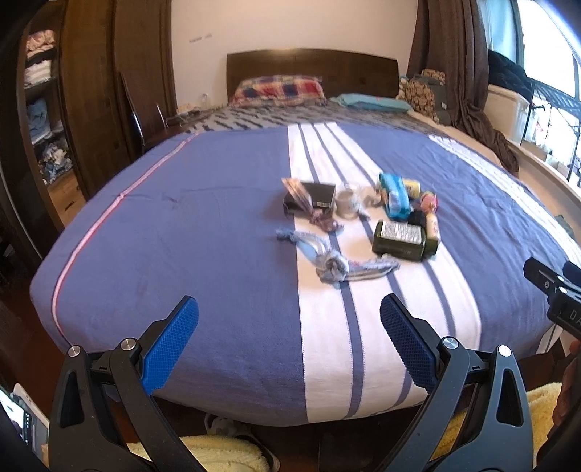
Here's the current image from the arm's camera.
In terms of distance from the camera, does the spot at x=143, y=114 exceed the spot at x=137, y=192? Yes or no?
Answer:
Yes.
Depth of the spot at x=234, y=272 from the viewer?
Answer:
247 mm or so.
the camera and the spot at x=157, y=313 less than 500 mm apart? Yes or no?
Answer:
Yes.
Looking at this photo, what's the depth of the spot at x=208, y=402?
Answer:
Its depth is about 161 mm.
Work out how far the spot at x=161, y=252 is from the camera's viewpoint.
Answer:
It's about 273 mm away.
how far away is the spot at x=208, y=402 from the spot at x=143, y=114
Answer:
~1729 mm
